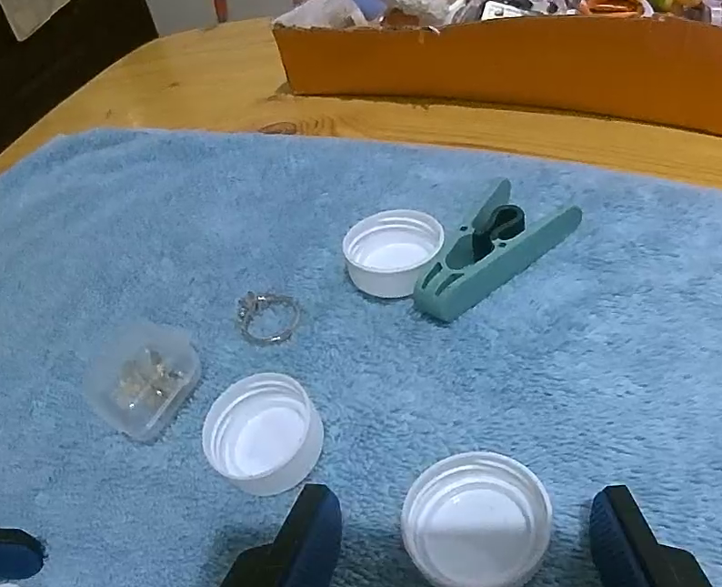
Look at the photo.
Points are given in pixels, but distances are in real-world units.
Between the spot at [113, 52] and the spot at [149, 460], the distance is 178 cm.
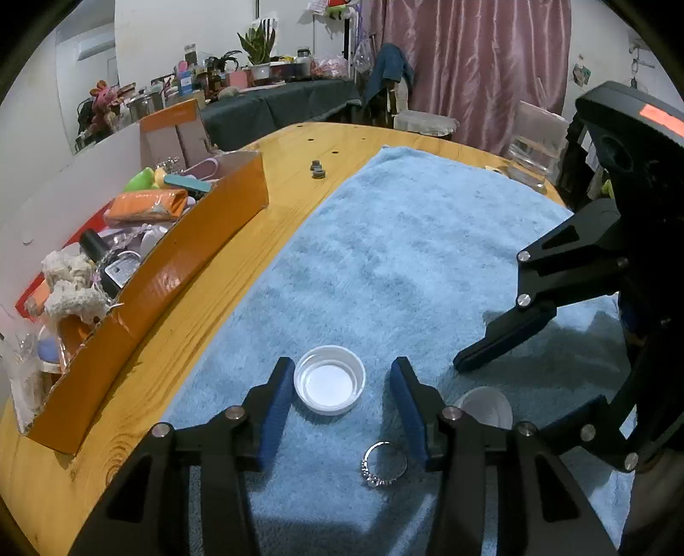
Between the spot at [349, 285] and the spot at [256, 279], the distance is 6 cm.
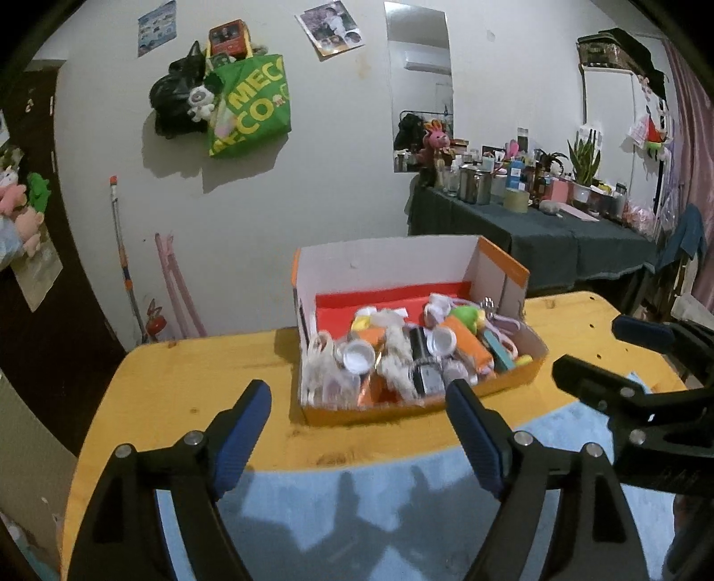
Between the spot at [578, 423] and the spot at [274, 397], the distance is 36 cm.
